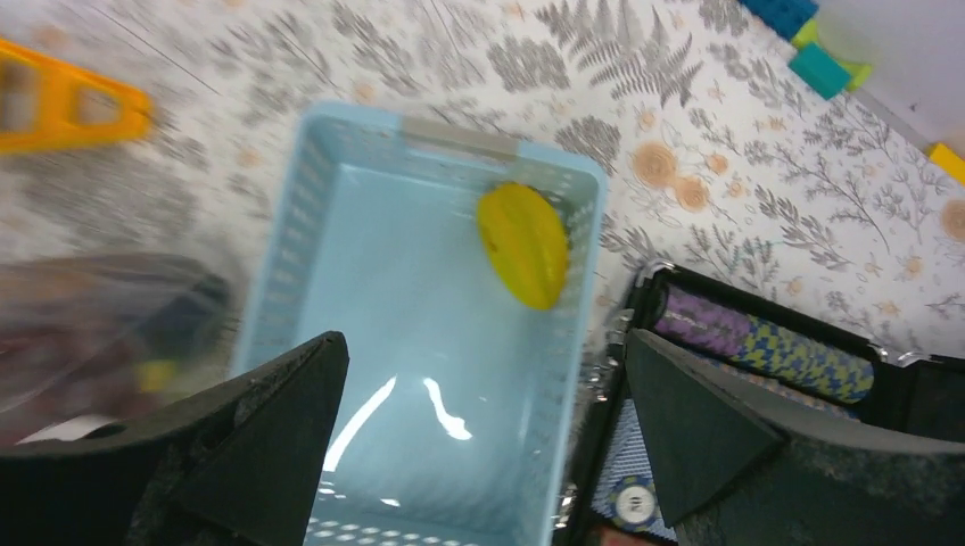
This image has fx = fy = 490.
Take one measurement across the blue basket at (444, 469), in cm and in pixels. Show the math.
Physical span ≈ 20.9 cm
Edges: (247, 310), (577, 367)
Span in pixels = √((577 − 247)² + (367 − 310)²) = 335 px
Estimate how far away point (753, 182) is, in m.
0.434
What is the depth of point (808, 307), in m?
0.424
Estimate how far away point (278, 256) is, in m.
0.313
